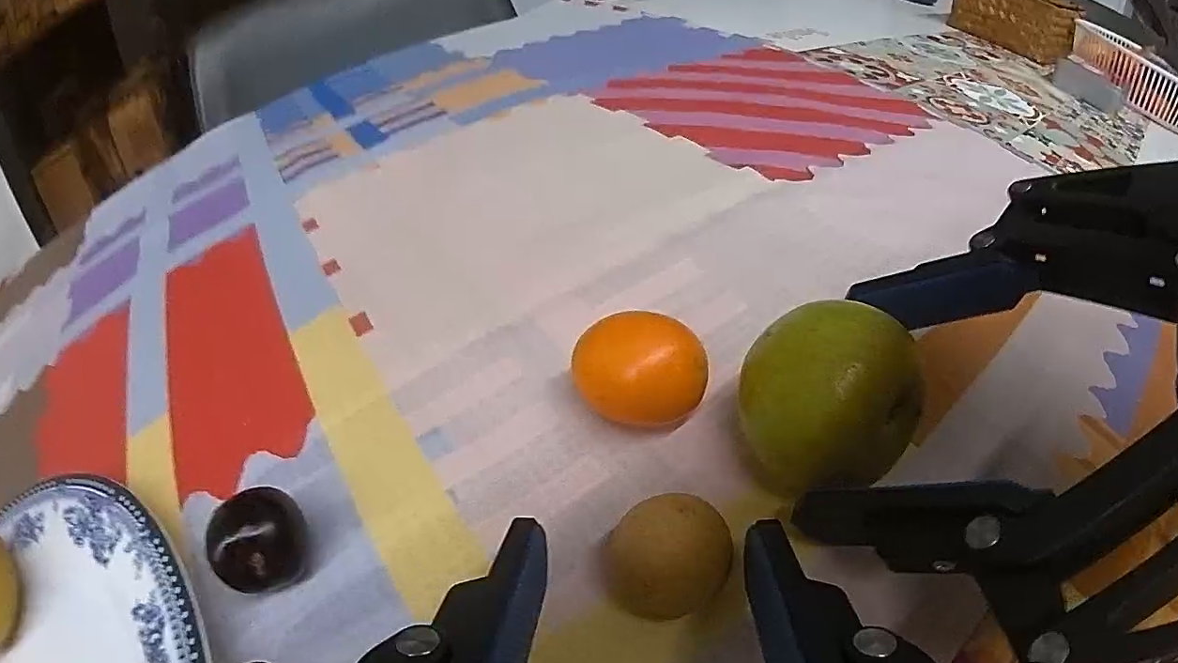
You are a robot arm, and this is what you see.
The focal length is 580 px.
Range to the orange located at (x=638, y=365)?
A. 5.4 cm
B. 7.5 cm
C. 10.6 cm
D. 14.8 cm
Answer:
D. 14.8 cm
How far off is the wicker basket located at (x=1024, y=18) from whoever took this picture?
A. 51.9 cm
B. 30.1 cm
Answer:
A. 51.9 cm
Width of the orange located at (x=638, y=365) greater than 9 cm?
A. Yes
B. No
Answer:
B. No
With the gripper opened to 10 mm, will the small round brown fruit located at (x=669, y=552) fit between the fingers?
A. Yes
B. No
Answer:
B. No
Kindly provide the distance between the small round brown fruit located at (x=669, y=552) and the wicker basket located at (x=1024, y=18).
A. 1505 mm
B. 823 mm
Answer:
B. 823 mm
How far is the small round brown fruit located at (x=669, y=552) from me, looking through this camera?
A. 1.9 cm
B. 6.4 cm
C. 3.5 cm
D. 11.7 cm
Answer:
D. 11.7 cm
